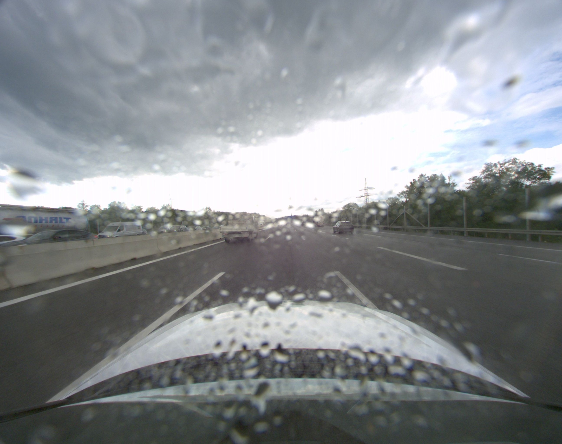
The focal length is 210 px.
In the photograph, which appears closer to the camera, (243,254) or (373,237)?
(243,254)

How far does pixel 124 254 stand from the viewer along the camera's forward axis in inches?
351

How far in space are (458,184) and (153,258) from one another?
297 feet

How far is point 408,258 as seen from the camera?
850cm

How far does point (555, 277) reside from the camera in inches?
211

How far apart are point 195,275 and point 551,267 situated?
10806 mm

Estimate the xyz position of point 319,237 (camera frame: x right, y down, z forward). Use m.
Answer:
(3.39, 1.66, 20.55)

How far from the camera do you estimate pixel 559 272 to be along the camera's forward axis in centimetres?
591

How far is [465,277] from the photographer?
559 cm

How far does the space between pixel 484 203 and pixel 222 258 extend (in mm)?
52931

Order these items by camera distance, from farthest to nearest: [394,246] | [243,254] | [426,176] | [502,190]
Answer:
[426,176] → [502,190] → [394,246] → [243,254]

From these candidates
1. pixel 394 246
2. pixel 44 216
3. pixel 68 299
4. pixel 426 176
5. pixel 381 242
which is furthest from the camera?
pixel 426 176

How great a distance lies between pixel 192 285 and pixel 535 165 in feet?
207

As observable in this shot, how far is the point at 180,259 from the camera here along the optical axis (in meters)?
9.31

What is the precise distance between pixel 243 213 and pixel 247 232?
209 cm

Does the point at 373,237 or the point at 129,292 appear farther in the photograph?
the point at 373,237

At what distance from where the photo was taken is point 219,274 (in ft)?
20.6

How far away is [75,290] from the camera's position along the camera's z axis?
520 centimetres

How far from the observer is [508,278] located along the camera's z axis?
5.45 metres

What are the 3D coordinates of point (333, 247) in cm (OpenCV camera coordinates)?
(294, 158, 1265)

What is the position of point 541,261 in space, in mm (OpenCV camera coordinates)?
(9030, 1412, 7387)

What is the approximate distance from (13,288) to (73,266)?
63.8 inches
